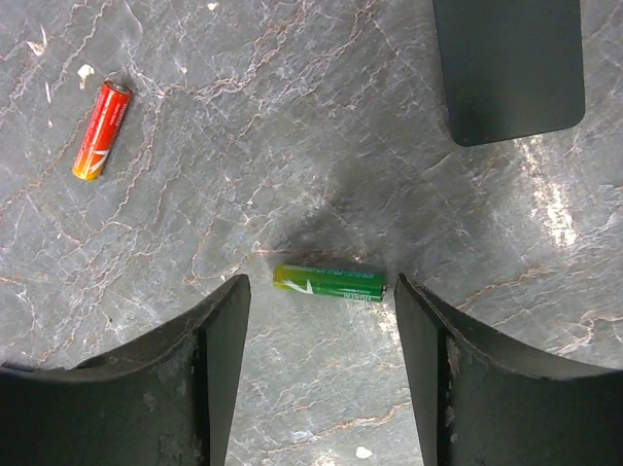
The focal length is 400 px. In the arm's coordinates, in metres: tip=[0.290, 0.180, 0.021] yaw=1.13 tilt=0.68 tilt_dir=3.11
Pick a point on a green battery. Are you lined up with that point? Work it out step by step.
Green battery: at (353, 285)
Spot straight below the gripper: (325, 281)
Offset right in the image: about 0.011 m
Offset up in the image: about 0.000 m
Image right, in the arm's axes = (cos(yaw), sin(yaw)) = (cos(1.13), sin(1.13)) = (0.427, 0.904)
Image up, in the arm's axes = (-sin(yaw), cos(yaw)) = (-0.904, 0.427)
Move = offset right * image right + offset up * image up = 0.011 * (0.427, 0.904) + 0.000 * (-0.904, 0.427) = (0.005, 0.010) m
Target = tip + move = (0.290, 0.180) + (0.005, 0.010) = (0.295, 0.190) m
Distance to move = sqrt(0.005^2 + 0.010^2) = 0.011 m
Lined up (within 0.02 m)? 0.011 < 0.02, so yes
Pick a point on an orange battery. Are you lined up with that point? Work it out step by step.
Orange battery: at (113, 100)
Spot straight below the gripper: (325, 281)
Offset right in the image: about -0.083 m
Offset up in the image: about 0.068 m
Image right, in the arm's axes = (cos(yaw), sin(yaw)) = (cos(1.13), sin(1.13)) = (0.427, 0.904)
Image up, in the arm's axes = (-sin(yaw), cos(yaw)) = (-0.904, 0.427)
Move = offset right * image right + offset up * image up = -0.083 * (0.427, 0.904) + 0.068 * (-0.904, 0.427) = (-0.097, -0.046) m
Target = tip + move = (0.290, 0.180) + (-0.097, -0.046) = (0.193, 0.134) m
Distance to move = sqrt((-0.097)^2 + (-0.046)^2) = 0.107 m
Lined up (within 0.02 m)? 0.107 >= 0.02, so no
